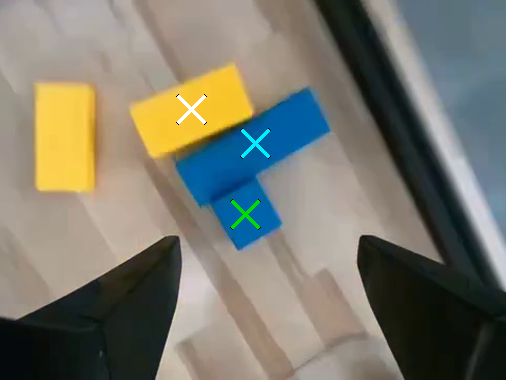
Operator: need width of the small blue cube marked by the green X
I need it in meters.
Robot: 0.029 metres
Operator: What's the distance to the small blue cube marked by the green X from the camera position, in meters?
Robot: 0.190 metres
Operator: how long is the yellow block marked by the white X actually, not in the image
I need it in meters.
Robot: 0.061 metres
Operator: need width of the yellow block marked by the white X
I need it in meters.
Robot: 0.030 metres
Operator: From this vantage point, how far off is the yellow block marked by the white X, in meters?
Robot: 0.183 metres
